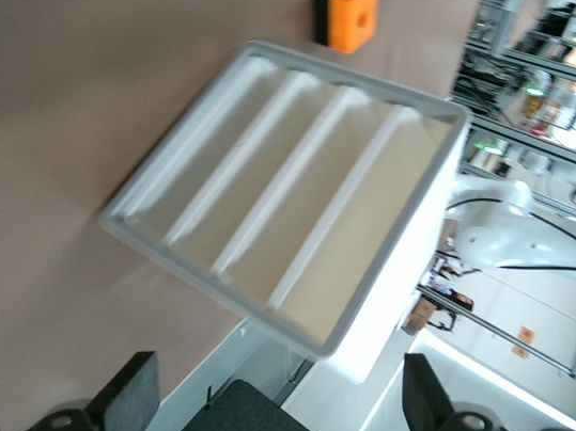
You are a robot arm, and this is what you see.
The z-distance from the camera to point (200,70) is 48.6 centimetres.
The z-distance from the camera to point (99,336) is 55.3 centimetres.
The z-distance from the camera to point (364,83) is 45.2 centimetres.
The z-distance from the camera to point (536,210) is 73.6 centimetres.
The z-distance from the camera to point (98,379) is 59.2 centimetres.
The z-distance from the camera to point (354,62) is 77.3 centimetres.
